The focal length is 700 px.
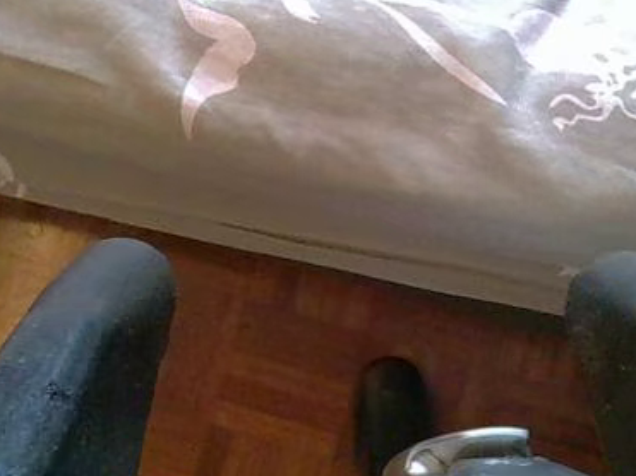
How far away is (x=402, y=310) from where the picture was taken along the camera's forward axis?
0.71 m

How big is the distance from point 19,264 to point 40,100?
47.9 cm

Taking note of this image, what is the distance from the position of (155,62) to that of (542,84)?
0.15 meters

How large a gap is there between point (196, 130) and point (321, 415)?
46.6 centimetres

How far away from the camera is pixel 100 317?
76 millimetres

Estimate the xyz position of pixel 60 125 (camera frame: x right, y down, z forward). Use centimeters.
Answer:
(-12.2, -5.3, 32.7)

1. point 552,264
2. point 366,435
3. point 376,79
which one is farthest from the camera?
point 366,435

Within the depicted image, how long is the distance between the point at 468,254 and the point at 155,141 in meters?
0.16

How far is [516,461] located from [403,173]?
126 mm

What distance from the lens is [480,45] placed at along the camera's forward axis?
0.26 meters

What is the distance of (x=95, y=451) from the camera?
0.229 feet

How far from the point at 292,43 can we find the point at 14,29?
121mm

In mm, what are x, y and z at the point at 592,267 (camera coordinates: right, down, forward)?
(38, 4, 97)

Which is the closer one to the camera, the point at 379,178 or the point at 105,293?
the point at 105,293

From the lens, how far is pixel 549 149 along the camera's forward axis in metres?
0.27

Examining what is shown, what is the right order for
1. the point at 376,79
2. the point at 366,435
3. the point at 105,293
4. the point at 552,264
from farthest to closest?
the point at 366,435 → the point at 552,264 → the point at 376,79 → the point at 105,293

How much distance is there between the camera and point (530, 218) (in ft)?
0.95

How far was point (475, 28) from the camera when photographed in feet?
0.86

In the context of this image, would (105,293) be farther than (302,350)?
No

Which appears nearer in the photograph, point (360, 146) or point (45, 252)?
point (360, 146)

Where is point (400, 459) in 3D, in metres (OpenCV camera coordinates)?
(0.044, 0.121, 0.375)

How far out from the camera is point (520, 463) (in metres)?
0.27

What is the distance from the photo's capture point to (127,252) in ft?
0.31
